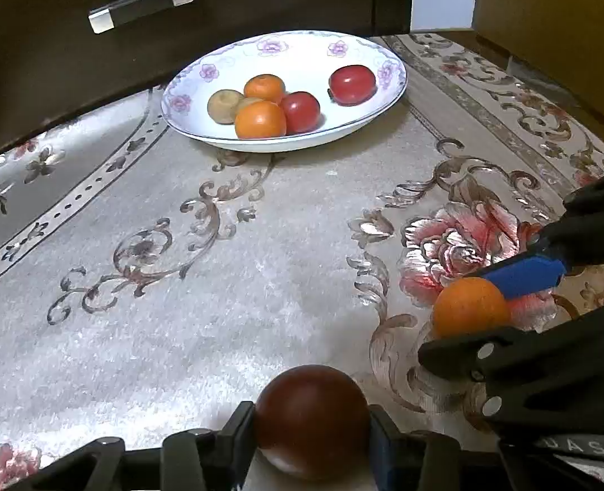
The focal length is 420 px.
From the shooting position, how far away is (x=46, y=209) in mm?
271

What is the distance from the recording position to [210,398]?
0.554ft

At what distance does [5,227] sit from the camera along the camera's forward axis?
0.264m

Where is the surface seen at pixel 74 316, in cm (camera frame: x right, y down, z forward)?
(-12.7, 3.5, 20.4)

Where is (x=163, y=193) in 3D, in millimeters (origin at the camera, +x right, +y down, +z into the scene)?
(-90, -36, 264)

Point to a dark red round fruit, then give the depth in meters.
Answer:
(313, 420), 0.116 meters

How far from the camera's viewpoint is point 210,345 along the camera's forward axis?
0.614 feet

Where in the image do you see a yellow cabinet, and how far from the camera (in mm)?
(587, 12), 537 mm

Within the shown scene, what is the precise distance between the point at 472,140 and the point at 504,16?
0.718 metres

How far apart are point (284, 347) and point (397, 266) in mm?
71

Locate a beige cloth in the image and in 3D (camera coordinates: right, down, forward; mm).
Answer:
(195, 275), at (-56, 15, 217)

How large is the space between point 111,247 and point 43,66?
21.2 centimetres

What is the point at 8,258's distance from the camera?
24.1 cm

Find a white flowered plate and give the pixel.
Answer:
(360, 119)

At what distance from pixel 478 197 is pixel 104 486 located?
9.35 inches

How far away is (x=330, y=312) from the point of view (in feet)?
0.637

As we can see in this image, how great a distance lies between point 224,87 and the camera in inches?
12.98

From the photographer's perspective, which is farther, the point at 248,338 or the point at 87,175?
the point at 87,175

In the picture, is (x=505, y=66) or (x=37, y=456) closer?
(x=37, y=456)

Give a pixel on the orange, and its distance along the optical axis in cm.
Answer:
(469,305), 15.5 cm

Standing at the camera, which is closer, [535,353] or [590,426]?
[590,426]

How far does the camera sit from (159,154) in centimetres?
29.5
